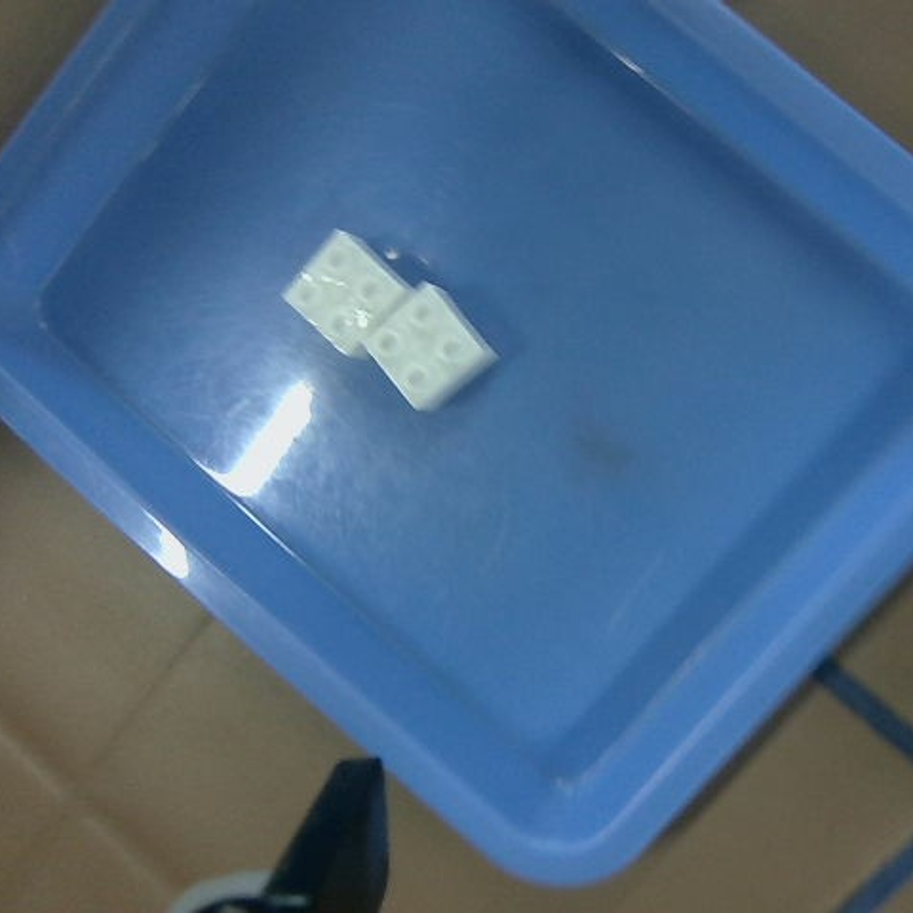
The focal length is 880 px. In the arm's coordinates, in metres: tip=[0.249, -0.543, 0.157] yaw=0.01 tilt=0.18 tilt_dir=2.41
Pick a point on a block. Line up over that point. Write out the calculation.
Block: pixel (425, 347)
Where the gripper would land: (679, 619)
Offset right in the image ≈ -0.085 m
Offset up in the image ≈ 0.099 m
Image right, in the arm's axes = (cos(yaw), sin(yaw)) = (cos(0.01), sin(0.01)) = (1.000, 0.010)
Image up, in the arm's axes = (-sin(yaw), cos(yaw)) = (-0.010, 1.000)
Move = offset right × image right + offset up × image up = -0.085 × (1.000, 0.010) + 0.099 × (-0.010, 1.000) = (-0.086, 0.098) m
Target = tip + move = (0.249, -0.543) + (-0.086, 0.098) = (0.163, -0.445) m
Distance to move = √((-0.086)² + 0.098²) = 0.130 m
Already lined up (within 0.02 m)? 0.130 ≥ 0.02, so no
